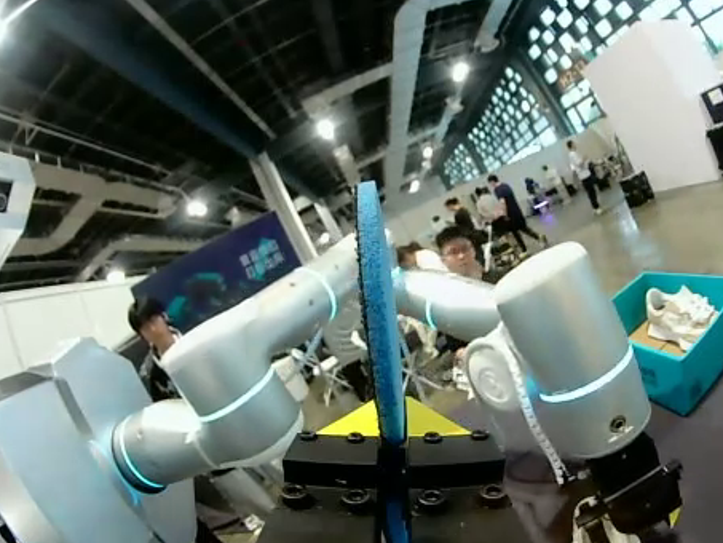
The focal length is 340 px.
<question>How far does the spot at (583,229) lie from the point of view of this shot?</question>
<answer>497.7 cm</answer>
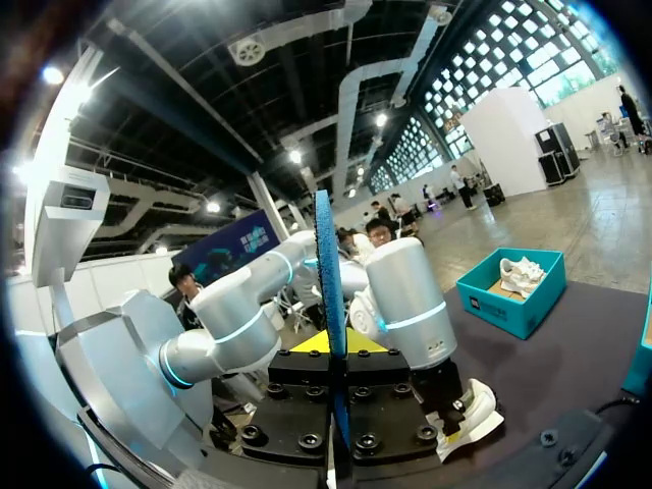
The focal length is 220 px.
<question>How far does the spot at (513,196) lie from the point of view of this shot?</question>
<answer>424.5 cm</answer>
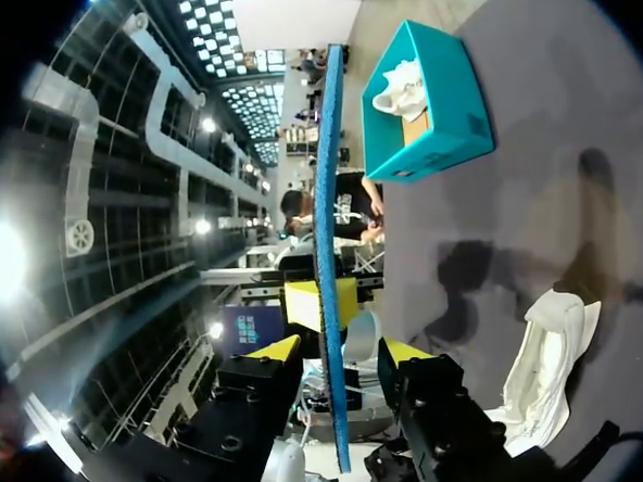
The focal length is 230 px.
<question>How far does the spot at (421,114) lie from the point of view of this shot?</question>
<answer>51.7 cm</answer>
